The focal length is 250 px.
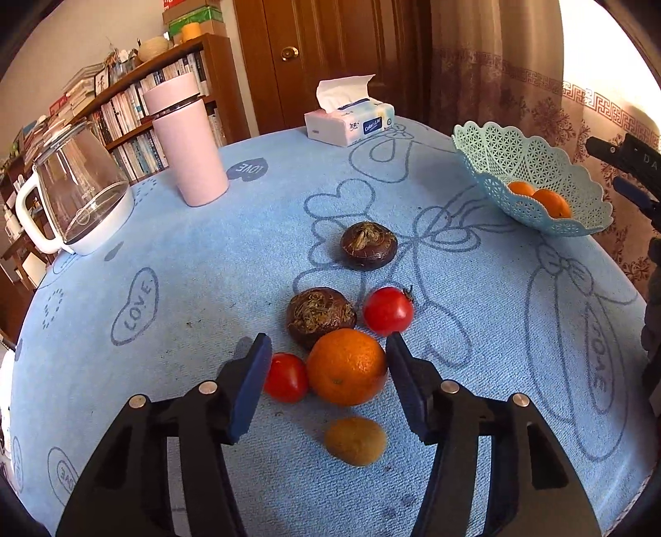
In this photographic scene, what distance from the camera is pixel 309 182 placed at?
0.905 ft

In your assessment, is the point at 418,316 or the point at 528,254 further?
the point at 528,254

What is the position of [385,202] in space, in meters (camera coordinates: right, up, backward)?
(0.056, 0.069, -0.238)

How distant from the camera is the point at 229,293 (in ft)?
0.60

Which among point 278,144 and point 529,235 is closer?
point 529,235

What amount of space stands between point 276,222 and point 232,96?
970 millimetres

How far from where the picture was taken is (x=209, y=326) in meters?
0.16

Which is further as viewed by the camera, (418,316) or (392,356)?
(418,316)

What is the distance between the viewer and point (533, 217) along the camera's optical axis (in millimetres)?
161

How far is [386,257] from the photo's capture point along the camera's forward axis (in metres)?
0.17

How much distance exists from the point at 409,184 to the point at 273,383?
0.776 ft

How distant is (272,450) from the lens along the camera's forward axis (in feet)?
0.35

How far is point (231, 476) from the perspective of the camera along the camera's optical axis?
3.78 inches

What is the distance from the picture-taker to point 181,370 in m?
0.14

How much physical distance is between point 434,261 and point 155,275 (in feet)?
0.81

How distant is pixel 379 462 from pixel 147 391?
0.15m

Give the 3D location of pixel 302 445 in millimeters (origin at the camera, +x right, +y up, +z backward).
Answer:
(-14, -90, -110)
